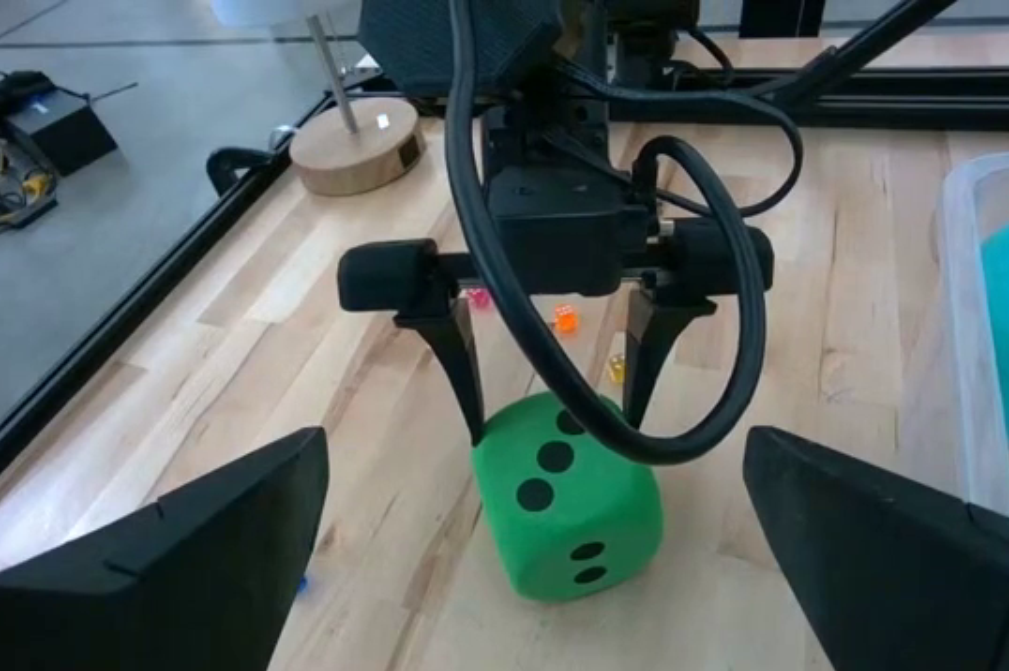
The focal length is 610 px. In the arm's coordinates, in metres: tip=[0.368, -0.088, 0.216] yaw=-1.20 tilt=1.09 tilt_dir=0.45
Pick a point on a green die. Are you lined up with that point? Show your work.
Green die: pixel (574, 508)
Where the gripper would land if lowered straight down: below the picture
Gap right in the picture ≈ 0.004 m
Gap up in the picture ≈ 0.066 m
Picture right, in the arm's axes = (cos(yaw), sin(yaw)) = (cos(-1.20), sin(-1.20)) = (0.362, -0.932)
Picture up, in the arm's axes = (-sin(yaw), cos(yaw)) = (0.932, 0.362)
Move = gap right × picture right + gap up × picture up = 0.004 × (0.362, -0.932) + 0.066 × (0.932, 0.362) = (0.063, 0.020) m
New position = tip + move = (0.368, -0.088) + (0.063, 0.020) = (0.431, -0.068) m
Length of the move = √(0.063² + 0.020²) = 0.066 m
Lined up (within 0.02 m)? 0.066 ≥ 0.02, so no
